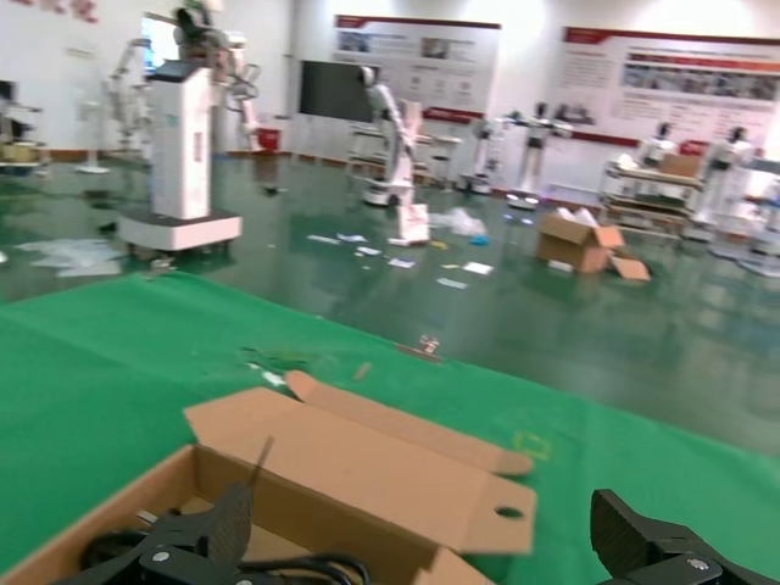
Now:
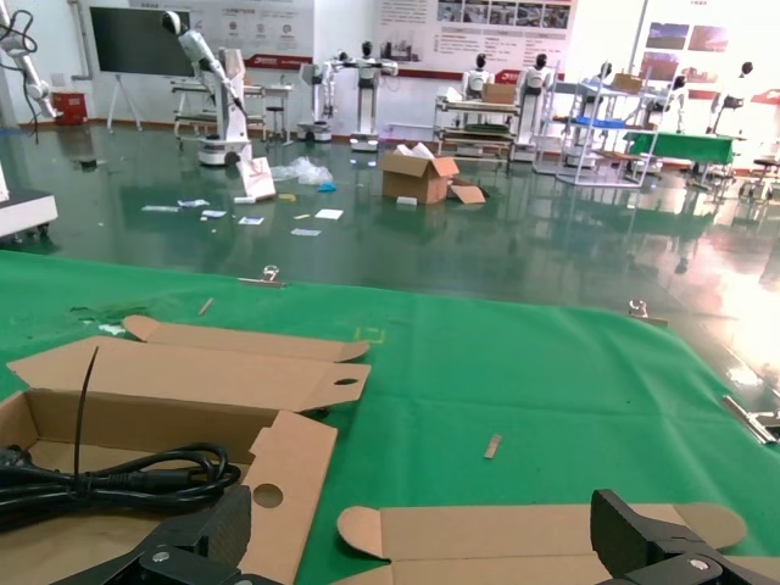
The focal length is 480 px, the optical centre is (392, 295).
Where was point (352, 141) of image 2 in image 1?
[510, 197]
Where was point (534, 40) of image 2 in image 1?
[731, 112]
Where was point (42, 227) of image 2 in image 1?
[226, 242]
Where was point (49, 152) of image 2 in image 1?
[244, 178]
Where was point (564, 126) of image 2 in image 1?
[755, 206]
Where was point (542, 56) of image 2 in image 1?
[740, 129]
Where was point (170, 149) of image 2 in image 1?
[340, 185]
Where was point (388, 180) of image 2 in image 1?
[543, 243]
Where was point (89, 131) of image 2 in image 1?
[278, 162]
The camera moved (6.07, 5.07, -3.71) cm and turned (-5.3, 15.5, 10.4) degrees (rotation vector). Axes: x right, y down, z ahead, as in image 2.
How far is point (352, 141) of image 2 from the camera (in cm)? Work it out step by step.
Same point in image 1: (510, 197)
Lens distortion: small
Without the rotation = (510, 197) rotated by (5.3, -15.5, -10.4) degrees = (356, 145)
Shift in x = 356 - 352 = 4 px, too small to triangulate
Depth by eye ≈ 582.5 cm
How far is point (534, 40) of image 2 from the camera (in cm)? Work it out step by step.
Same point in image 1: (731, 112)
Lens distortion: small
Without the rotation = (731, 112) rotated by (5.3, -15.5, -10.4) degrees = (537, 44)
Shift in y = 44 - 40 = 4 px, too small to triangulate
Depth by eye ≈ 528.1 cm
